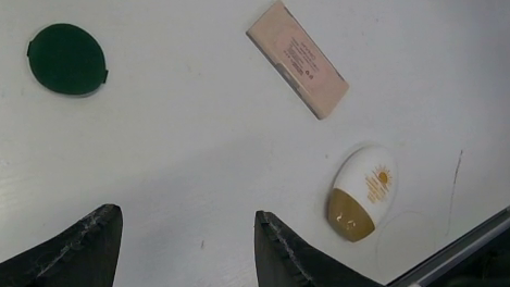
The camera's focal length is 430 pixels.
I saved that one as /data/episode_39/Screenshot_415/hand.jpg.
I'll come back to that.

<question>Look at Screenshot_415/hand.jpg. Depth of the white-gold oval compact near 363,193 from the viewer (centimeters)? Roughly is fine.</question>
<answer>37 cm.</answer>
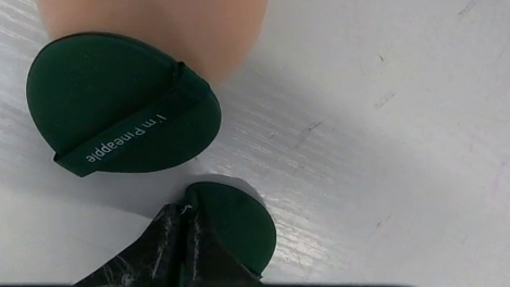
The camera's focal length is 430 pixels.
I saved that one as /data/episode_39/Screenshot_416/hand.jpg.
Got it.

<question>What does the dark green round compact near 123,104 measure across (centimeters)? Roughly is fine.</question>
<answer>5 cm.</answer>
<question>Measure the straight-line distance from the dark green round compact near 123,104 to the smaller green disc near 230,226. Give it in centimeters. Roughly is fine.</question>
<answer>6 cm.</answer>
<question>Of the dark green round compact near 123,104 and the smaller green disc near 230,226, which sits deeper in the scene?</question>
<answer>The smaller green disc.</answer>
